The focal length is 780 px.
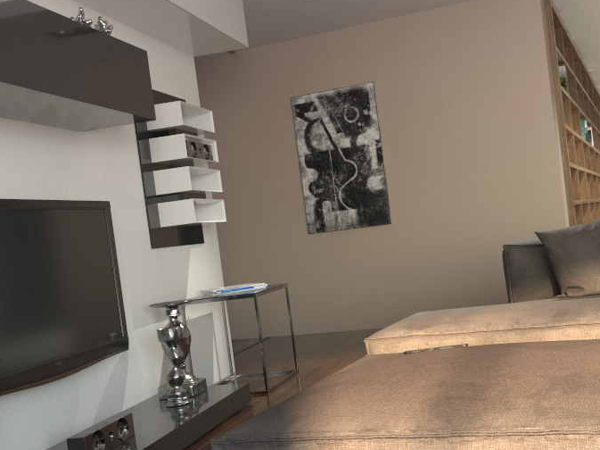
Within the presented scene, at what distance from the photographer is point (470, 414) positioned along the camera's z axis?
170 centimetres

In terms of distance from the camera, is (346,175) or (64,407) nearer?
(64,407)

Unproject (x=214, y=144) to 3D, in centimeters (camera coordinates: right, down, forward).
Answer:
(-51, -49, 488)

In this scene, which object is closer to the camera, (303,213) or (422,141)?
(422,141)

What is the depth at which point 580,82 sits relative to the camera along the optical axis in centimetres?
862

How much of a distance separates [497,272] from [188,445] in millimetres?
3400

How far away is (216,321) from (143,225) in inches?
40.0

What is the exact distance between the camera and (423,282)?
633 cm

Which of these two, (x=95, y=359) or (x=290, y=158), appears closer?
(x=95, y=359)

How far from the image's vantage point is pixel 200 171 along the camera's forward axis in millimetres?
4755

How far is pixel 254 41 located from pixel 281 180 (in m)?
1.18

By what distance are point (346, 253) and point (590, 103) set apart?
16.6 feet

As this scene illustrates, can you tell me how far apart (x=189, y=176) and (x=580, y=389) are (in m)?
3.06

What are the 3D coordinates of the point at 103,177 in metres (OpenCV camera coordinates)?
(-0.96, -0.23, 4.01)

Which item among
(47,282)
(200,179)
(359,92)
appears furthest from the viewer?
(359,92)

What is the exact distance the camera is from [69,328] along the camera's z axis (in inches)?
130

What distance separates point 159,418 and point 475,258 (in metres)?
3.33

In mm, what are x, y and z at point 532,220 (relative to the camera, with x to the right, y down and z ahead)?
(1800, -40, 5932)

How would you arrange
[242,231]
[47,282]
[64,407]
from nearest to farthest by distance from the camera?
[47,282], [64,407], [242,231]

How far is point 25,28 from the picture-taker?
9.43 ft

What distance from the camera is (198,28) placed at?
4.64 metres

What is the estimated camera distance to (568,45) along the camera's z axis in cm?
777

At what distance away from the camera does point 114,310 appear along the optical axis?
12.0ft
